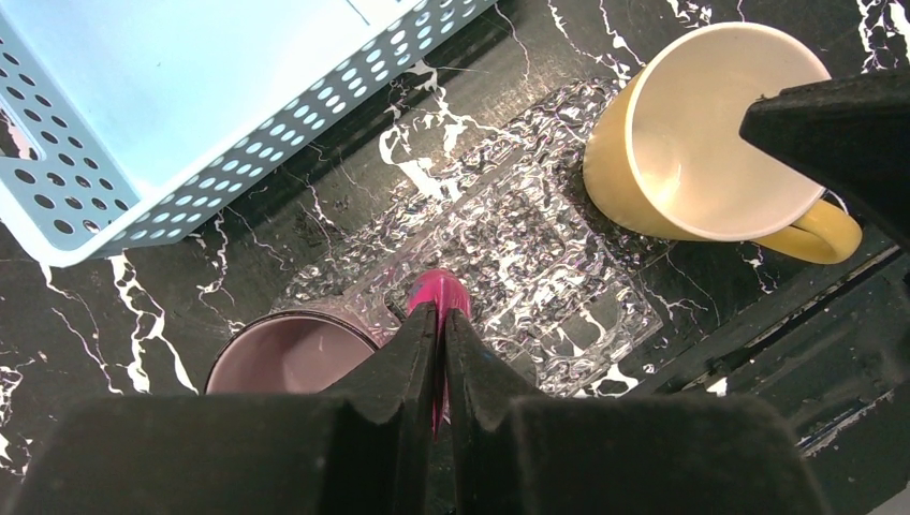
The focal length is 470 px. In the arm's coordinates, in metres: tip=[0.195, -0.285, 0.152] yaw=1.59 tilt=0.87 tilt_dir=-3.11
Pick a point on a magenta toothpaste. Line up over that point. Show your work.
Magenta toothpaste: at (439, 292)
Going straight down, the gripper lands at: (439, 317)
Gap right in the image ≈ 0.000 m
Gap up in the image ≈ 0.009 m
Image right, in the arm's axes = (cos(yaw), sin(yaw)) = (cos(1.59), sin(1.59)) = (-0.019, 1.000)
Image up, in the arm's axes = (-sin(yaw), cos(yaw)) = (-1.000, -0.019)
Move = gap right · image right + gap up · image up = 0.000 · (-0.019, 1.000) + 0.009 · (-1.000, -0.019) = (-0.009, 0.000) m
New position = tip + move = (0.195, -0.285) + (-0.009, 0.000) = (0.186, -0.285) m
Distance to move = √((-0.009)² + 0.000²) = 0.009 m
Lined up before the move (within 0.02 m)? 0.009 < 0.02, so yes
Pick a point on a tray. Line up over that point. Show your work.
Tray: at (537, 246)
Going straight down, the gripper lands at: (439, 317)
Gap right in the image ≈ 0.054 m
Gap up in the image ≈ 0.026 m
Image right, in the arm's axes = (cos(yaw), sin(yaw)) = (cos(1.59), sin(1.59)) = (-0.019, 1.000)
Image up, in the arm's axes = (-sin(yaw), cos(yaw)) = (-1.000, -0.019)
Move = gap right · image right + gap up · image up = 0.054 · (-0.019, 1.000) + 0.026 · (-1.000, -0.019) = (-0.027, 0.054) m
New position = tip + move = (0.195, -0.285) + (-0.027, 0.054) = (0.168, -0.231) m
Distance to move = √((-0.027)² + 0.054²) = 0.060 m
Lined up before the move (within 0.02 m)? 0.060 ≥ 0.02, so no
